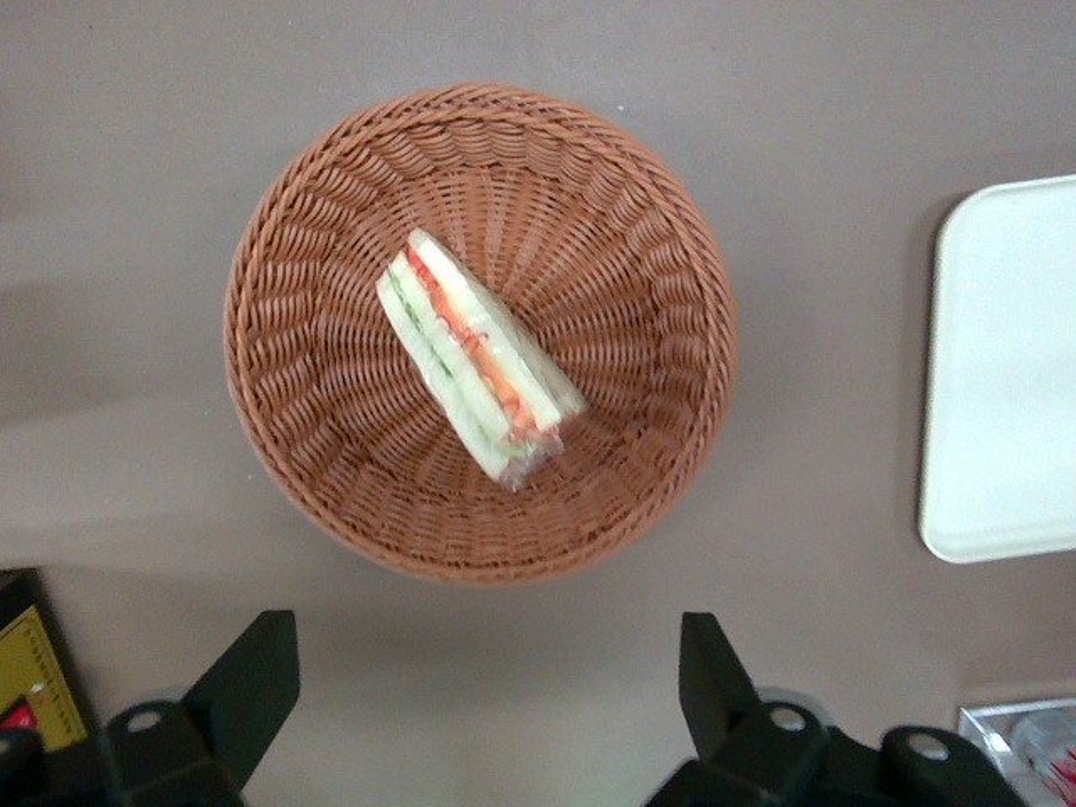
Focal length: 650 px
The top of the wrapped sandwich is 129 millimeters above the table.
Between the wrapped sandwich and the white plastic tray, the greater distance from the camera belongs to the white plastic tray.
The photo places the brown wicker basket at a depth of 395 millimeters.
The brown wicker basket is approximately 287 millimeters in width.
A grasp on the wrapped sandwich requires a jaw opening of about 57 millimeters.
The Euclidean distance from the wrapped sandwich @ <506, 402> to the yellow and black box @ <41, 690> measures 421 millimeters.
